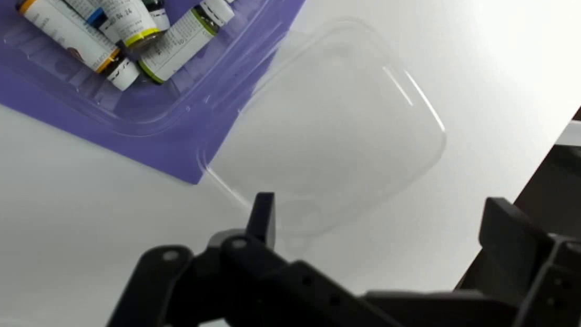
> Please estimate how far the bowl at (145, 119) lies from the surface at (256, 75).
96 millimetres
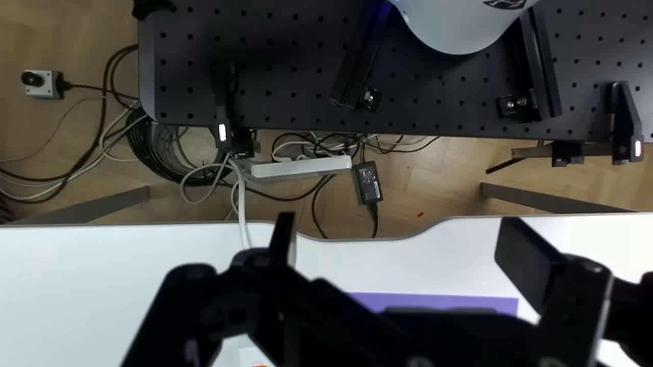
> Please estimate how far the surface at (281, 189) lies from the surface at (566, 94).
873 millimetres
